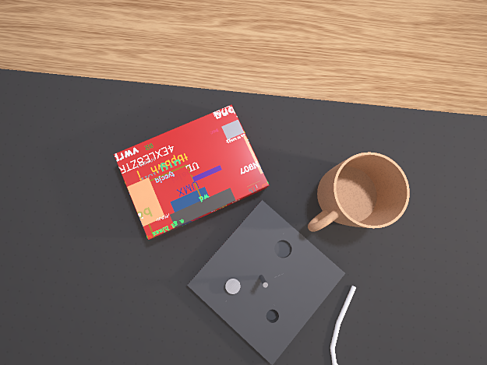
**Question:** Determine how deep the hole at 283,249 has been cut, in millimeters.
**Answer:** 7

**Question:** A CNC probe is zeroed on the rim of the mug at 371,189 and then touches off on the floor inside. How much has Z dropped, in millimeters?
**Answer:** 68

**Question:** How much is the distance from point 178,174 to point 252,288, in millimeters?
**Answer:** 180

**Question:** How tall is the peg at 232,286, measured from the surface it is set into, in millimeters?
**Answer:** 9

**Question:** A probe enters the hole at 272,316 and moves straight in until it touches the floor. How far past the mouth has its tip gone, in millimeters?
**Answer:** 11

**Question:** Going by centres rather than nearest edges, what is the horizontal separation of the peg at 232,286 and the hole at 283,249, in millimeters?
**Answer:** 82

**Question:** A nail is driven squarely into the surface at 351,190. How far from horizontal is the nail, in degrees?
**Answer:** 90

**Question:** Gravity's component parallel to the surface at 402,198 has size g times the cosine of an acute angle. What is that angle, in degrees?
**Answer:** 1

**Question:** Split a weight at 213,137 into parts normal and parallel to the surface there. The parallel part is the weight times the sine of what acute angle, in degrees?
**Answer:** 0

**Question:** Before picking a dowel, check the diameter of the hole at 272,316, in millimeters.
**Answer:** 17

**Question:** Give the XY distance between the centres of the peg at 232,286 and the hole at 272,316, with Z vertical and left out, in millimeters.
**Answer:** 66

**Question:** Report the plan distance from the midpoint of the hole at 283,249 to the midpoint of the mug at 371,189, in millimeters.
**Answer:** 122

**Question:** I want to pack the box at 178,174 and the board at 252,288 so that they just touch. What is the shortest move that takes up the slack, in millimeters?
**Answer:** 13

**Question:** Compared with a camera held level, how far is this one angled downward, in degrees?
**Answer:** 82

